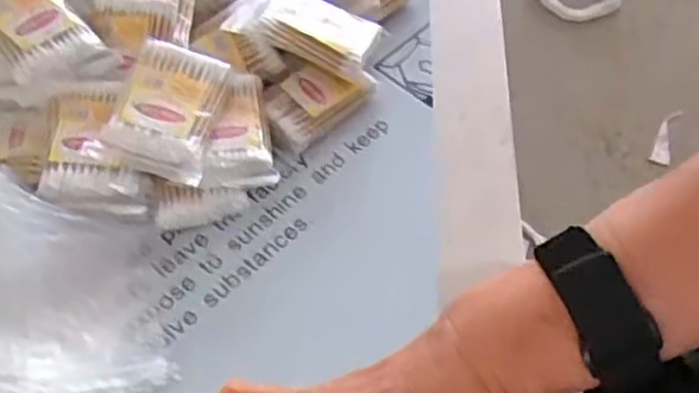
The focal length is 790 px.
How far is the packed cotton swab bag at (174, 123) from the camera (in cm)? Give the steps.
Edge pixels: (186, 49), (145, 173)
Actual size ≈ 7.8 cm
Size in pixels = √((186 − 145)² + (173 − 49)²) = 131 px
Depth = focal length × actual size / size in pixels = 790 × 7.8 / 131 = 47.0 cm
